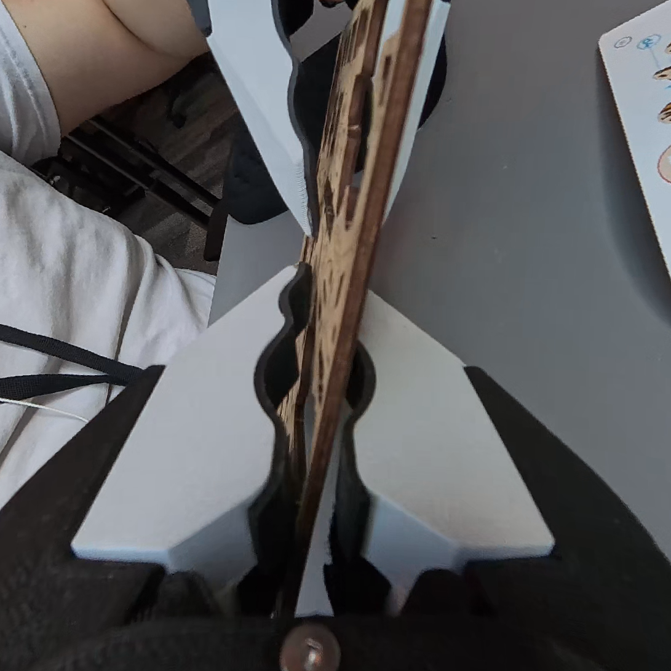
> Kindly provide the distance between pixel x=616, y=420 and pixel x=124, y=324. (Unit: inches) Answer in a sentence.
The segment joining pixel x=616, y=420 and pixel x=124, y=324 has a length of 12.6 inches.
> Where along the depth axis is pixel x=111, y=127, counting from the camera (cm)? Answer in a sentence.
From the lens, pixel x=111, y=127 is about 99.2 centimeters away.
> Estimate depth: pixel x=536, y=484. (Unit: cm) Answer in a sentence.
In this image, the depth of pixel x=536, y=484 is roughly 7.5 centimeters.
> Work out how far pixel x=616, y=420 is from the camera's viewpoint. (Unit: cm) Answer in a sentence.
The camera sees pixel x=616, y=420 at a depth of 16.4 centimeters.
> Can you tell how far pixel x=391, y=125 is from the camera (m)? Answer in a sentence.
The distance from the camera to pixel x=391, y=125 is 0.066 meters.
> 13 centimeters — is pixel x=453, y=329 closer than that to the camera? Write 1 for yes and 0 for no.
0
